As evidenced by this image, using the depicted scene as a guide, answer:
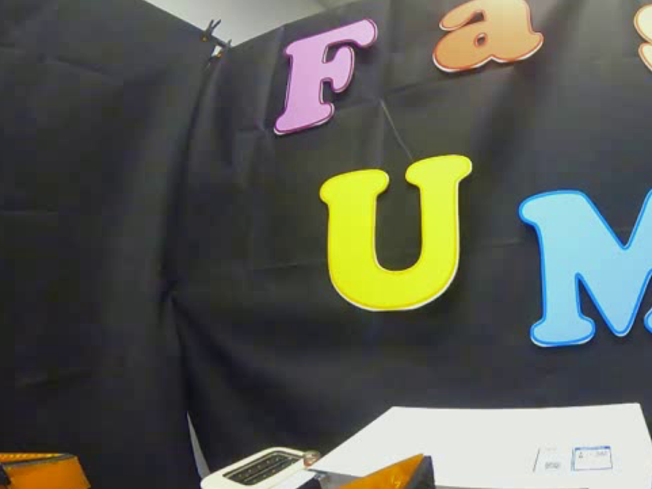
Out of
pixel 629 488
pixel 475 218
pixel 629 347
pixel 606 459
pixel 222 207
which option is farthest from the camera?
pixel 222 207

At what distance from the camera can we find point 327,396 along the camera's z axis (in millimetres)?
831

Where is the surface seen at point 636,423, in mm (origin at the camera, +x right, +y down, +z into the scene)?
(386, 277, 416)

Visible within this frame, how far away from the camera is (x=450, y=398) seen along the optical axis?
734 millimetres

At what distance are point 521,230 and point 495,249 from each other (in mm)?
61

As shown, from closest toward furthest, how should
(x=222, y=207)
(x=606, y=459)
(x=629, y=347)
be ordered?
(x=606, y=459) < (x=629, y=347) < (x=222, y=207)

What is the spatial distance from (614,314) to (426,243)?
0.373 m

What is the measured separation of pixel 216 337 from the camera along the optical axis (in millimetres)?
1005

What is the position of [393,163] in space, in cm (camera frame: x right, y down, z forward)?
(12.8, -18.3, 85.5)

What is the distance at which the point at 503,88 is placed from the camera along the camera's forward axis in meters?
0.755

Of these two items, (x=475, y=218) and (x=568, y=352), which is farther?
(x=475, y=218)

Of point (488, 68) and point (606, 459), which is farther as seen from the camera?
point (488, 68)

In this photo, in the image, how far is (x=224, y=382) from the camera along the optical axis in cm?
97.7

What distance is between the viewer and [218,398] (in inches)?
38.75

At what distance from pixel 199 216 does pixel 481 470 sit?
3.019 ft

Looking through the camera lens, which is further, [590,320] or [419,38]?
[419,38]

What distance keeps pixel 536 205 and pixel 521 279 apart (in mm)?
156

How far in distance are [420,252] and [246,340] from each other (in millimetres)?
455

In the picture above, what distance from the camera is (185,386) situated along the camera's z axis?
1029 mm

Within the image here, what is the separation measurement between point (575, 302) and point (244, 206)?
0.750m

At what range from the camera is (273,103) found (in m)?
1.032

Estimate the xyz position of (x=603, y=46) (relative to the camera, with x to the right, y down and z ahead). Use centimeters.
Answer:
(49.6, -48.0, 66.2)

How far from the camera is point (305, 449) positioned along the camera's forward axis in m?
0.836
